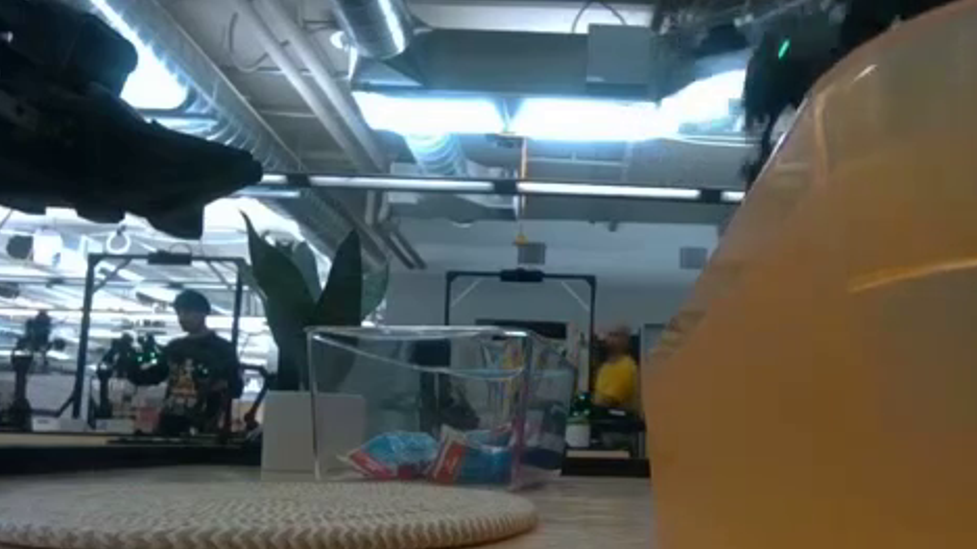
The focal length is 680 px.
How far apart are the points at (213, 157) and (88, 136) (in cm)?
5.7
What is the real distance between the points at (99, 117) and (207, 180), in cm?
5.6
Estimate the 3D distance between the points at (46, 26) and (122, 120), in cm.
6.5
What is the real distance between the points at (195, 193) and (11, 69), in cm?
9.6
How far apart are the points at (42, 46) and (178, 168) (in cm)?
9.2
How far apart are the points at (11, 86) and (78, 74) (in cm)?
6.2
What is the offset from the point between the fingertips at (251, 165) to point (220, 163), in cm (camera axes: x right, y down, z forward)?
-1.1, 0.3, -1.3
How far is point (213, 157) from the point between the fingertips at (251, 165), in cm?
2.0
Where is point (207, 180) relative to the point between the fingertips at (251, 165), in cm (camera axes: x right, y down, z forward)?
-1.9, 1.2, -1.2
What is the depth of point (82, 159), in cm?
35.0
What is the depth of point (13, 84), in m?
0.331
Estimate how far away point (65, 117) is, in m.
0.348
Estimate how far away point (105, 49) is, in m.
0.394
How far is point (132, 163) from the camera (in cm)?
37.3
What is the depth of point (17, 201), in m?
0.387
